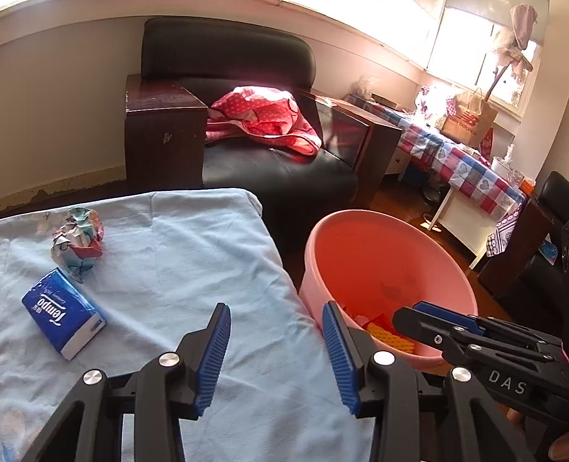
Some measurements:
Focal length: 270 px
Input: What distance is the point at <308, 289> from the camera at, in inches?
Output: 9.8 inches
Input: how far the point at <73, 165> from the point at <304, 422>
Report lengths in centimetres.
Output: 137.6 centimetres
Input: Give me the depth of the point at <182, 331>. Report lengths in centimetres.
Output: 20.5 centimetres
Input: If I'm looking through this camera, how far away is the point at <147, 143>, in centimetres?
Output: 48.8 centimetres
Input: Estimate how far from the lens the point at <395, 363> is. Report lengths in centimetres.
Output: 7.1 centimetres
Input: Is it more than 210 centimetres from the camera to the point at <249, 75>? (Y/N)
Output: N
